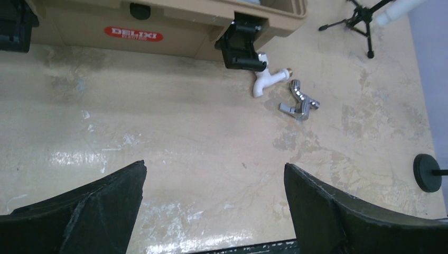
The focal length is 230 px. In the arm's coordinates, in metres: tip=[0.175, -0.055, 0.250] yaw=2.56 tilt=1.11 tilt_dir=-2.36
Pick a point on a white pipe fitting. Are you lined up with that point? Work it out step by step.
White pipe fitting: pixel (266, 79)
Going straight down, the gripper lands at: (163, 175)
Error right in the picture ~ 0.186 m
Error up in the picture ~ 0.192 m
Picture right, in the arm's axes = (cos(yaw), sin(yaw)) = (cos(2.56), sin(2.56)) = (-0.836, 0.549)
Picture up, in the arm's axes = (-sin(yaw), cos(yaw)) = (-0.549, -0.836)
Move = error right * picture right + error up * picture up = 0.186 * (-0.836, 0.549) + 0.192 * (-0.549, -0.836) = (-0.261, -0.058) m
Goal = tip + move = (0.175, -0.055) + (-0.261, -0.058) = (-0.086, -0.113) m
Length of the move = sqrt((-0.261)**2 + (-0.058)**2) = 0.267 m
Lined up (within 0.02 m)? 0.267 >= 0.02, so no
